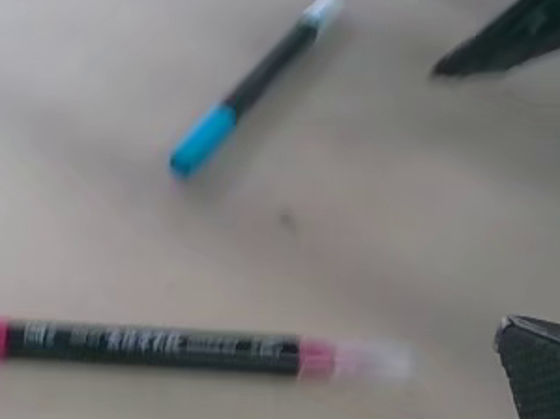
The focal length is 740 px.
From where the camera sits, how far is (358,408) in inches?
7.86

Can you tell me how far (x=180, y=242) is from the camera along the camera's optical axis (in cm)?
23.1

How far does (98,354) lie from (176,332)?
2.3 centimetres

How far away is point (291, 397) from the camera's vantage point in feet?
0.65

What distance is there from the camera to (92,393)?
185 mm

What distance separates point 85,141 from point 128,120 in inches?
0.77

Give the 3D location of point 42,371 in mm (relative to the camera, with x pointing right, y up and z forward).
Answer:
(-62, -42, 186)

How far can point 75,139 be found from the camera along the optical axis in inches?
10.13

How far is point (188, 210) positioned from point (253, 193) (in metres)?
0.03

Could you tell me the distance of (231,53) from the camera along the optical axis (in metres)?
0.31

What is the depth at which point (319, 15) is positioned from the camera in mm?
342

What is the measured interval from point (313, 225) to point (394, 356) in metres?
0.06

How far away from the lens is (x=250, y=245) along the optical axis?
0.777 feet

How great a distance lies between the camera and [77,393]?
0.18m

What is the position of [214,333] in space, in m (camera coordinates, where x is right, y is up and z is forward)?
(-0.018, -0.035, 0.204)

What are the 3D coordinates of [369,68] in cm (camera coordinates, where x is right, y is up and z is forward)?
(3.6, 5.7, 32.4)
